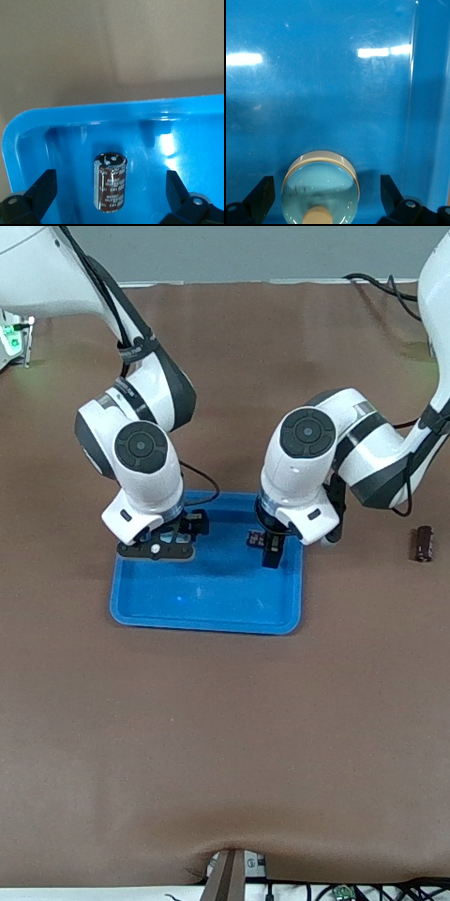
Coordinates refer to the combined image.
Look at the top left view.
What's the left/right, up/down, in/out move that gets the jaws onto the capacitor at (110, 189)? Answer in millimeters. 0 mm left, 6 mm down and 4 mm back
